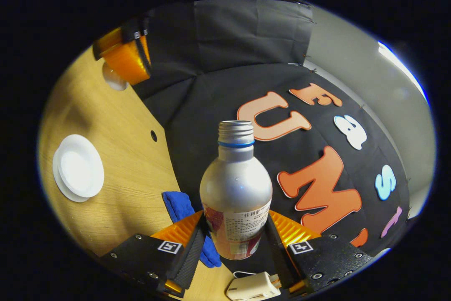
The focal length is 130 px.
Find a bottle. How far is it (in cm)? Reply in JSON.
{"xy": [236, 186], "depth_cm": 8.8}
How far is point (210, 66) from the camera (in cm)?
79.5
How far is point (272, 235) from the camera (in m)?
0.093
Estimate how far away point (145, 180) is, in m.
0.339
